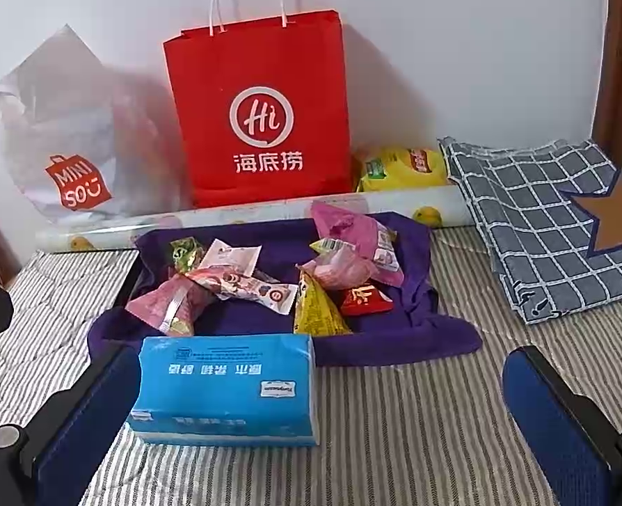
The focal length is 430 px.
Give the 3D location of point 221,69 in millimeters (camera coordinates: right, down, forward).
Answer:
(-113, -226, 489)

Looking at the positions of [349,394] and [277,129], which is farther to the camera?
[277,129]

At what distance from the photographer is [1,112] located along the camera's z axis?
0.440 meters

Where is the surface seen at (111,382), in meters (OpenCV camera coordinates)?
(-0.049, 0.032, 0.093)

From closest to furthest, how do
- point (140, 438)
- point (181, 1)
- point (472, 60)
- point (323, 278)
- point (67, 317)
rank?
point (140, 438), point (323, 278), point (67, 317), point (181, 1), point (472, 60)

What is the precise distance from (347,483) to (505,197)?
0.398m

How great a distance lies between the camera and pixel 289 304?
433 millimetres

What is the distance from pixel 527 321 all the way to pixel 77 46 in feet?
2.087

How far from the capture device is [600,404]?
0.309 m

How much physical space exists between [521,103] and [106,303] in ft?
2.241

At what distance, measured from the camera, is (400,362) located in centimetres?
38.9

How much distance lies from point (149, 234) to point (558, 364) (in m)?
0.509

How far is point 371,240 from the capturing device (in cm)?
44.6

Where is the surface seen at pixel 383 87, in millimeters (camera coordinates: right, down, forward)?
(108, -248, 604)

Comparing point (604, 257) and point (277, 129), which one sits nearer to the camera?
point (604, 257)

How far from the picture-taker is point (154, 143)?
580 millimetres

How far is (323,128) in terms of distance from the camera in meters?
0.531

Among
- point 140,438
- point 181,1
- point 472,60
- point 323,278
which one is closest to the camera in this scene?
point 140,438

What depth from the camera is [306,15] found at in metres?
0.529

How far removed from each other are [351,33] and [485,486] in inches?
22.52

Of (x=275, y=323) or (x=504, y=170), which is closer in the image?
(x=275, y=323)

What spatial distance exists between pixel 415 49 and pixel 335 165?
0.709 ft

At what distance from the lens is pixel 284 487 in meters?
0.299
